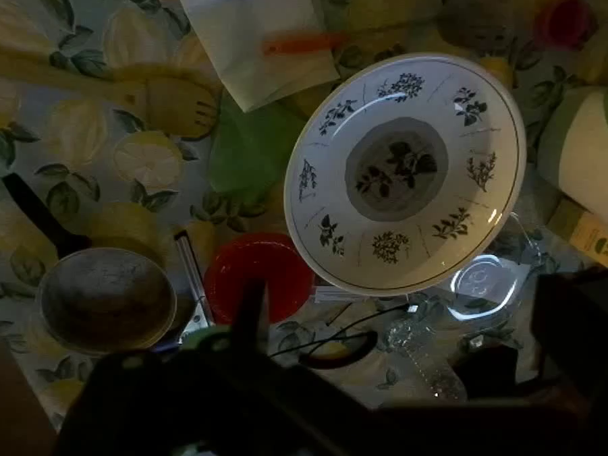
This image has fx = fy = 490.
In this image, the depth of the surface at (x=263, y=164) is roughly 63 cm.
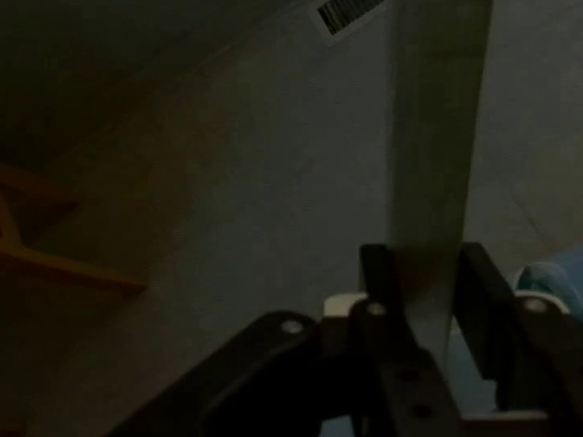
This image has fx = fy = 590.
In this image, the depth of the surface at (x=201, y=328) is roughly 126 cm.
